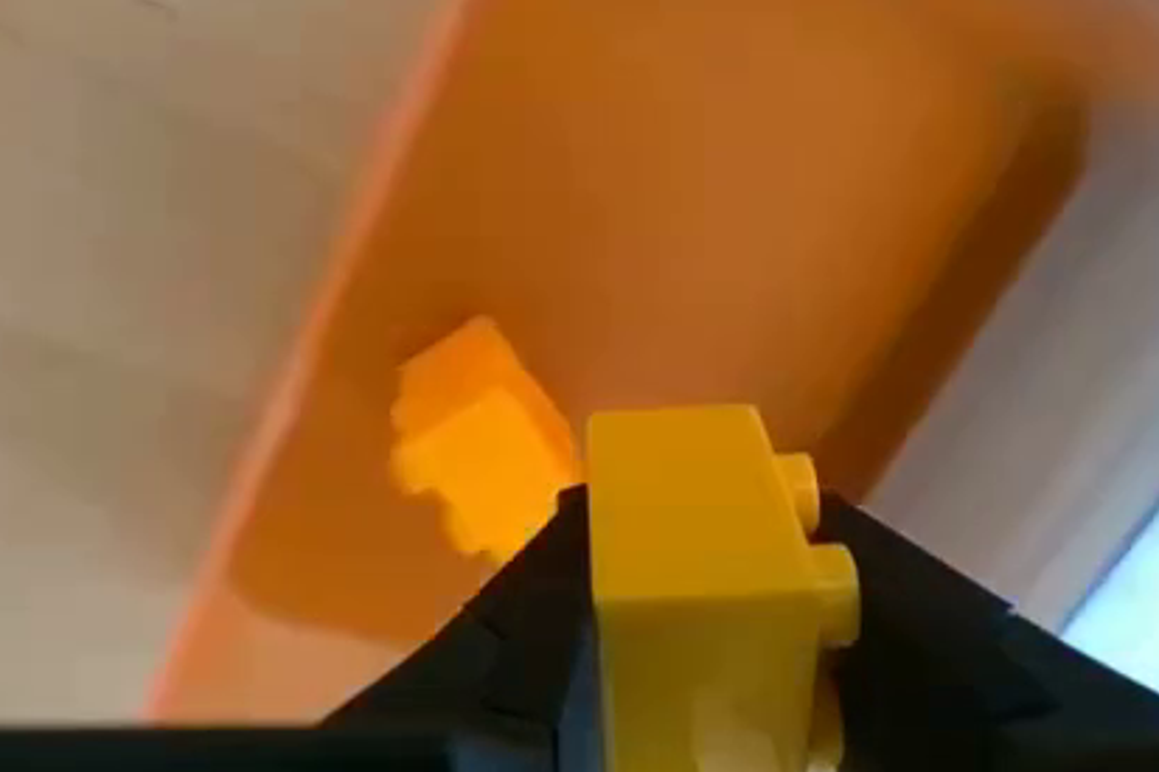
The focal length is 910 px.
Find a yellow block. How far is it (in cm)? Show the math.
Position in the image: (486, 453)
Opposite edges: (413, 493), (546, 395)
Size in the image = sqrt((546 - 413)**2 + (493 - 395)**2) = 165 px
True size ~ 3.0 cm
Depth = focal length * true size / size in the image = 910 * 3.0 / 165 = 16.5 cm
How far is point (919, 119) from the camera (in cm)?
18.3
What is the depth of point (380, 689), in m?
0.06
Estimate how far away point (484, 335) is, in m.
0.17
